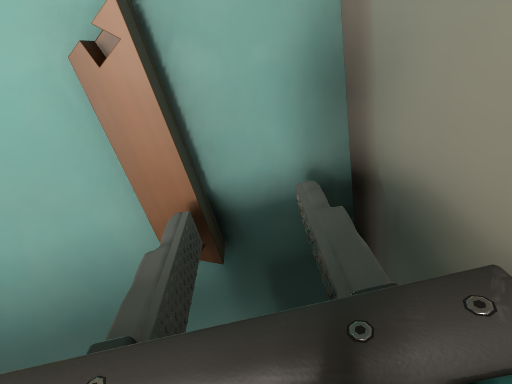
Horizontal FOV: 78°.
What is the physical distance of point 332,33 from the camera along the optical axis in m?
0.156

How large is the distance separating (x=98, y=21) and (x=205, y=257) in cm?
12.7

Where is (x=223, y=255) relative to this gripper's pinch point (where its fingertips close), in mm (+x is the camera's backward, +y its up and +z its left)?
(-40, -28, 15)

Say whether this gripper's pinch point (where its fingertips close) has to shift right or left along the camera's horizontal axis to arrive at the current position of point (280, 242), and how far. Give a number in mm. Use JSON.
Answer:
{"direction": "right", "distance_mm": 21}

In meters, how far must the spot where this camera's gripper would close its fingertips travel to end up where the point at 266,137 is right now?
0.050

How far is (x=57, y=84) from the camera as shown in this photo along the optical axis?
0.162 m

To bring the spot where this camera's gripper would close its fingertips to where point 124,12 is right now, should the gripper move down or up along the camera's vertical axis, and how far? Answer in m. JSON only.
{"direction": "up", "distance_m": 0.088}

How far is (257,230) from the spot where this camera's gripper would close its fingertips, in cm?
5.3

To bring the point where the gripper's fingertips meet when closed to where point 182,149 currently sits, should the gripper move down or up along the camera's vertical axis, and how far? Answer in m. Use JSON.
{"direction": "up", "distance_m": 0.033}

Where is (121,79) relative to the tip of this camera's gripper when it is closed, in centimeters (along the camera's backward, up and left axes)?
(1.1, 6.2, 5.6)

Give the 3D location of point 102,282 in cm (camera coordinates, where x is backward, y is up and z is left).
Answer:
(-21.6, -6.2, 10.6)

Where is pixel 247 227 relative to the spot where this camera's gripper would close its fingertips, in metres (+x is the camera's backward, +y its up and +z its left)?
(-0.050, -0.012, 0.001)

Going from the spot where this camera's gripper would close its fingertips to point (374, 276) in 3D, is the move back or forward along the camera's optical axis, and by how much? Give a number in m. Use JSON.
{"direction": "back", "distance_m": 0.070}

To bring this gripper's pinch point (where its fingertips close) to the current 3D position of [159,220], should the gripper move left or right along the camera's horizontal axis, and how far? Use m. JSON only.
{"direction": "left", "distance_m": 0.049}

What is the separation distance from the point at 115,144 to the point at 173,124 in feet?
0.098

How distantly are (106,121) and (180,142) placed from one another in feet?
0.118

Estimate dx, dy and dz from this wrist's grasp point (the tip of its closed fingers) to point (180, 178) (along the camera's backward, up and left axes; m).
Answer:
(-0.010, 0.018, 0.035)

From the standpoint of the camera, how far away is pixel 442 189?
0.115 m

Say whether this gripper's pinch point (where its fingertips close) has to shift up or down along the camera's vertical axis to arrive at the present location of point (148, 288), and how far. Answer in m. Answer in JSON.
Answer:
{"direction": "down", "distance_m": 0.020}

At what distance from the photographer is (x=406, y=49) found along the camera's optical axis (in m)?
0.122
